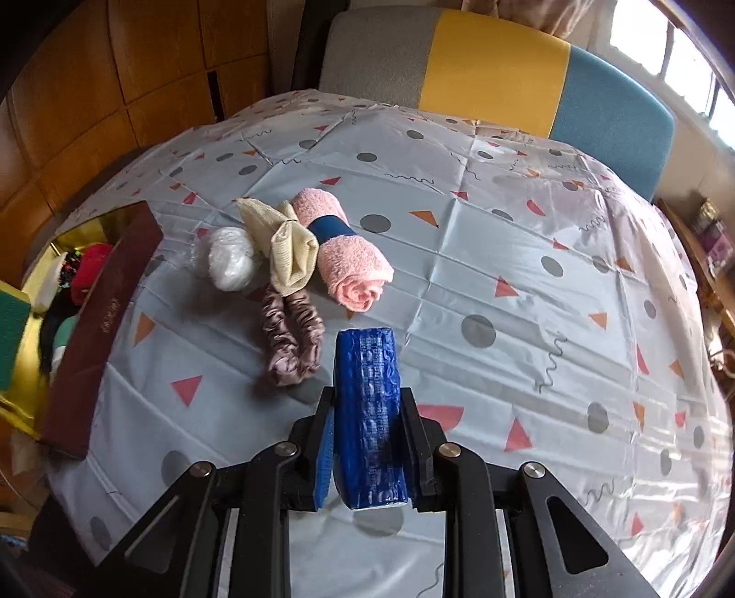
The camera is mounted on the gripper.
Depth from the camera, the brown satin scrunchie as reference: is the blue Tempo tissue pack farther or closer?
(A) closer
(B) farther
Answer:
(A) closer
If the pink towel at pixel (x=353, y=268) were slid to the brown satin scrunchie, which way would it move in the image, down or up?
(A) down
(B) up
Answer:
(A) down
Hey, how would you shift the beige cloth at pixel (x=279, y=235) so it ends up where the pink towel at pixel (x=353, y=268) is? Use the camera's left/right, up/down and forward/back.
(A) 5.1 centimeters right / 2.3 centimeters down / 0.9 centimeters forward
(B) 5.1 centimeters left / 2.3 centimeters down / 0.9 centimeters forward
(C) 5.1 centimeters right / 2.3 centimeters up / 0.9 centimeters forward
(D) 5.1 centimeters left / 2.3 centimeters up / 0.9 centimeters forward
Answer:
(A) 5.1 centimeters right / 2.3 centimeters down / 0.9 centimeters forward
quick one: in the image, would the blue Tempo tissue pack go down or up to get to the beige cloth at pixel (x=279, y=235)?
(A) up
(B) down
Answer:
(A) up
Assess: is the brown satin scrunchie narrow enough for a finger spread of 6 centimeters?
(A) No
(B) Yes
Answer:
(B) Yes
